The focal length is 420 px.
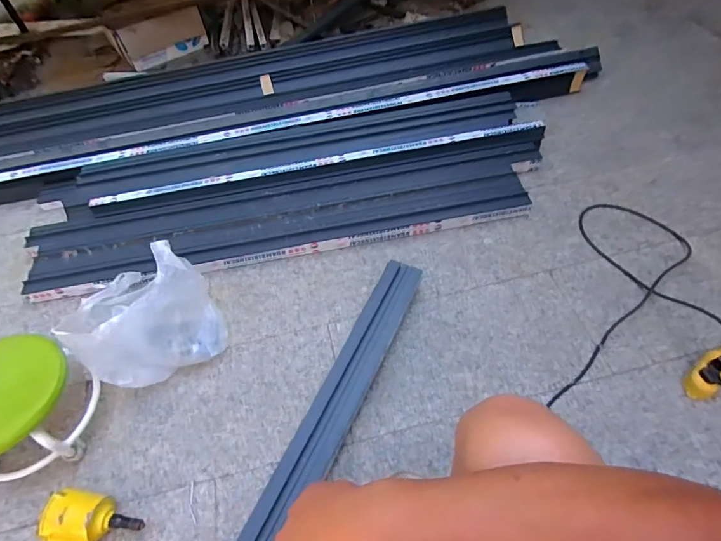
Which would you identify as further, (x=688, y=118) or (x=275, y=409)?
(x=688, y=118)

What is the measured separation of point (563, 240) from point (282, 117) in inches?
39.78

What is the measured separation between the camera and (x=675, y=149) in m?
1.38

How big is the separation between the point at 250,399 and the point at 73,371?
0.43 m

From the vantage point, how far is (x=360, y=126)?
1.43 m

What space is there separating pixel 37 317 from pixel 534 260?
1381 mm

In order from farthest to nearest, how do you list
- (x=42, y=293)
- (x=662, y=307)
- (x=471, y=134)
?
(x=471, y=134)
(x=42, y=293)
(x=662, y=307)

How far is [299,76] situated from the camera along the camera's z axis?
1738 millimetres

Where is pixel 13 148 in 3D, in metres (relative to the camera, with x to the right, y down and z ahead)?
(-1.306, -0.456, 1.577)

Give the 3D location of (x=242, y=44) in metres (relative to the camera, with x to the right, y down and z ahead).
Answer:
(-0.548, -1.051, 1.963)

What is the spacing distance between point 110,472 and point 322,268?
0.67 metres

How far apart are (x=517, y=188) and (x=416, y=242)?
0.34 m

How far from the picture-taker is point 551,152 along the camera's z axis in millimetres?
1398

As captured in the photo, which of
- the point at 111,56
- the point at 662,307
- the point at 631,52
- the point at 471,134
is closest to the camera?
the point at 662,307

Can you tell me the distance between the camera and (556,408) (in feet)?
2.95

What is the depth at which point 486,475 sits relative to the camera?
1.026 ft

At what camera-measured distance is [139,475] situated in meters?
0.88

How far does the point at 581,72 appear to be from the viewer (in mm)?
1574

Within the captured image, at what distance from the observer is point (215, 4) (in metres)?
2.13

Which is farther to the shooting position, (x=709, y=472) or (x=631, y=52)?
(x=631, y=52)

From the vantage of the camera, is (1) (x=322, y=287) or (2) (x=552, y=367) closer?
(2) (x=552, y=367)

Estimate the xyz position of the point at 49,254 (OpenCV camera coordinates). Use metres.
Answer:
(-0.903, -0.047, 1.217)

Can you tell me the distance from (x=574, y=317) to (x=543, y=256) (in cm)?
19.8
